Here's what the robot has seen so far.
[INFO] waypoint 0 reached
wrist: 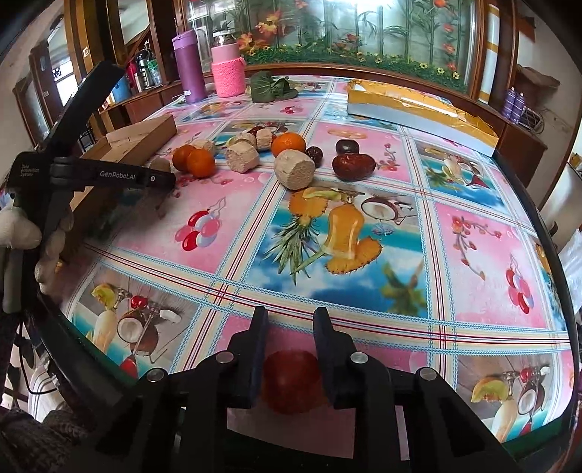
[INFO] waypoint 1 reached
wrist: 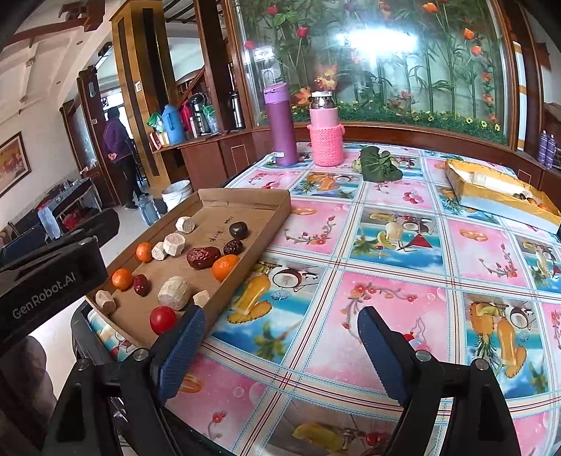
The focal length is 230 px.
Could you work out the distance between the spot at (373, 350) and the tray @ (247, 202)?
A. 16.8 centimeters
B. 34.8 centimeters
B.
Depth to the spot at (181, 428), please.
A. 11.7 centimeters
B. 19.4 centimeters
A.
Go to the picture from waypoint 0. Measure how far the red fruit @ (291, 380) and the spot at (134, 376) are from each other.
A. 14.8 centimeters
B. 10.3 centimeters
B.
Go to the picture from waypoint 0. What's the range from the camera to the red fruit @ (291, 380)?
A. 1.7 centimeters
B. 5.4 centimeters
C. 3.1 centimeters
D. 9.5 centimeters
D.
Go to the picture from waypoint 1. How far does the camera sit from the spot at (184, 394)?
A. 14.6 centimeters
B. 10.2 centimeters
A.
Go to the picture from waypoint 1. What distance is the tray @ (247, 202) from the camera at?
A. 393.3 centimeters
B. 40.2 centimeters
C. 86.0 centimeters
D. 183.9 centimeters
B.
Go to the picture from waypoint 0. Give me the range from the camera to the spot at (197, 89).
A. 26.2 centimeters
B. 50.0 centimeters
B.
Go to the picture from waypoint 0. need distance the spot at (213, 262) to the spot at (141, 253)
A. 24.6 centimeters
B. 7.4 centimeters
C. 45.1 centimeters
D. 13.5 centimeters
B.
